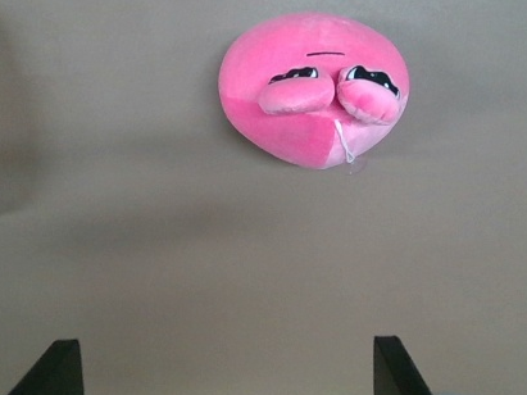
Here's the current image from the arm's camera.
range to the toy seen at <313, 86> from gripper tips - 26 centimetres
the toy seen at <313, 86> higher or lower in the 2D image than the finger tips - higher
